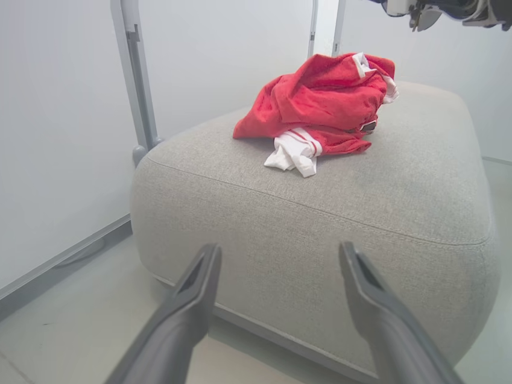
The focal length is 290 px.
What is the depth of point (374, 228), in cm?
31.4
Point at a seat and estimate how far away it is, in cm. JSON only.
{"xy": [351, 205], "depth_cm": 32.9}
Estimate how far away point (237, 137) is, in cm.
44.0
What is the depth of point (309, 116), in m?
0.369
